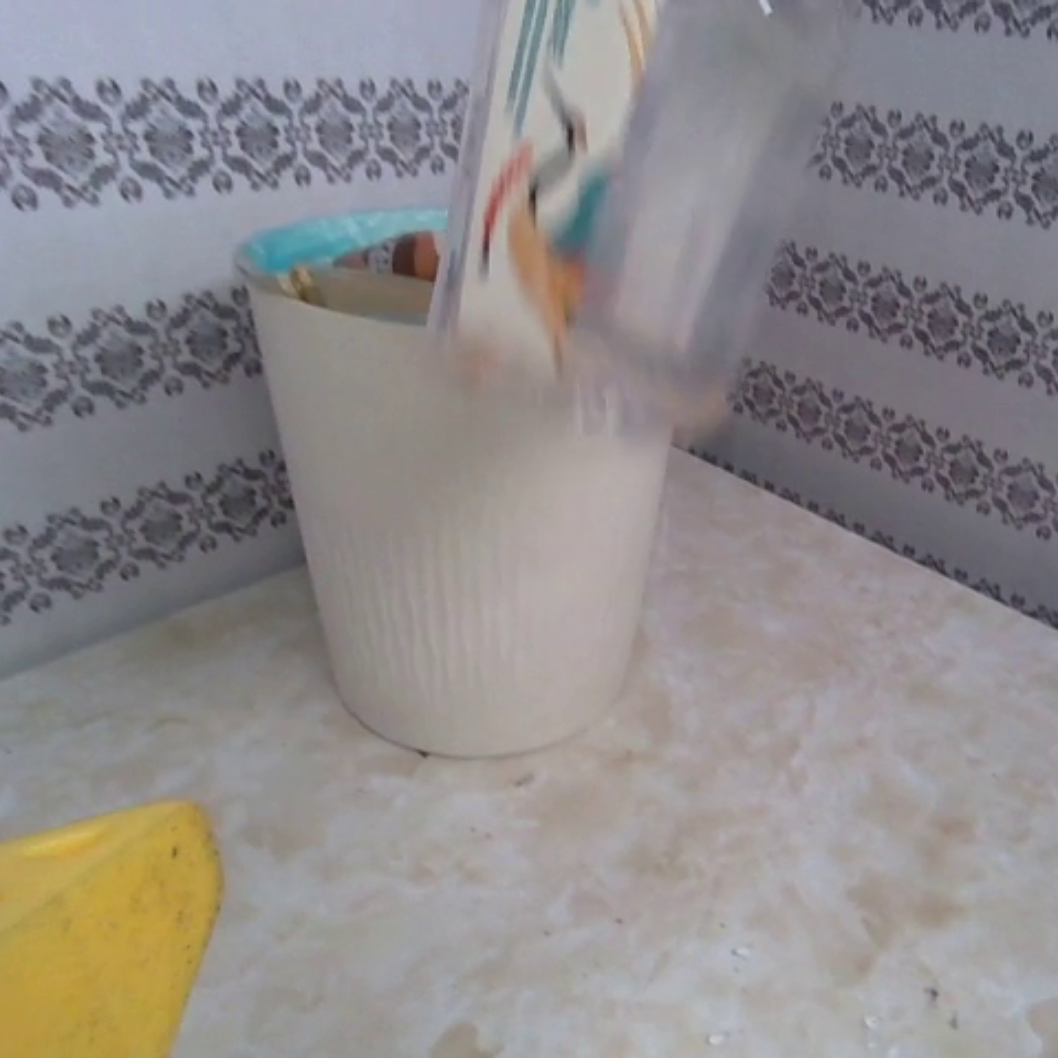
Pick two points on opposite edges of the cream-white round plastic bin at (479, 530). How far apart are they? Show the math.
True span ~ 19.7 cm
Opposite edges: (298, 514), (631, 437)
Span in pixels = sqrt((631 - 298)**2 + (514 - 437)**2) = 342 px
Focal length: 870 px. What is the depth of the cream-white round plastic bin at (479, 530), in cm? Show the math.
Depth = focal length * true span / span in pixels = 870 * 19.7 / 342 = 50.1 cm
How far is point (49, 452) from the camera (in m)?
0.57
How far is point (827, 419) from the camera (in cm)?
92.4
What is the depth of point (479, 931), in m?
0.47
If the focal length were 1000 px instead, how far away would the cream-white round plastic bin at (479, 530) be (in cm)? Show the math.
Depth = focal length * true span / span in pixels = 1000 * 19.7 / 342 = 57.6 cm
